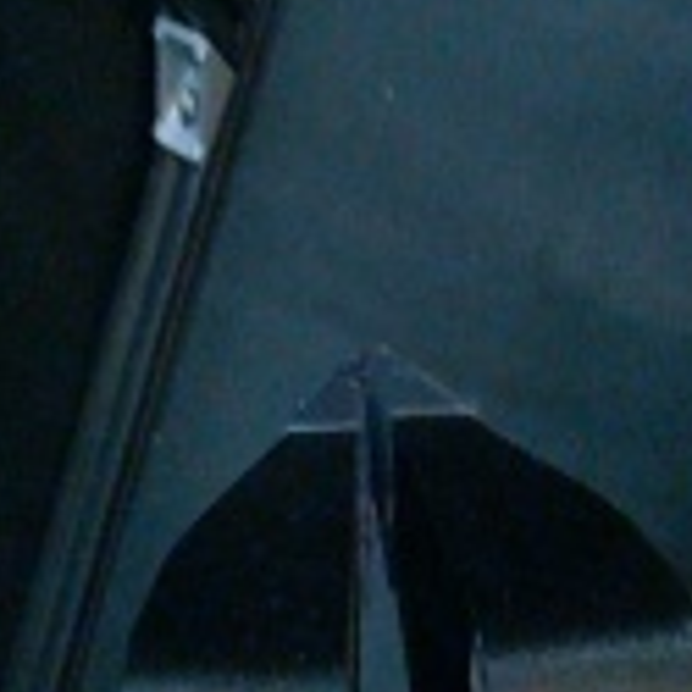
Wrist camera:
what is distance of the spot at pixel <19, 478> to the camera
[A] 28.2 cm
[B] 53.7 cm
A
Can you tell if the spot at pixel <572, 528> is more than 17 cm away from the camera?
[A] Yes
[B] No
B
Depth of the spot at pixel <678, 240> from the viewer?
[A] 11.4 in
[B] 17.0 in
A
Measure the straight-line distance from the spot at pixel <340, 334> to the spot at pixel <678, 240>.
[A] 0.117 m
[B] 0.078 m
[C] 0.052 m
A
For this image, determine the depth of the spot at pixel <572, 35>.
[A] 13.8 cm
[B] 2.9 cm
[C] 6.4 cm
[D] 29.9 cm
D
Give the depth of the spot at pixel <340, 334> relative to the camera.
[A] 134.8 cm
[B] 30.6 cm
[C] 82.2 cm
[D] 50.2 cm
B
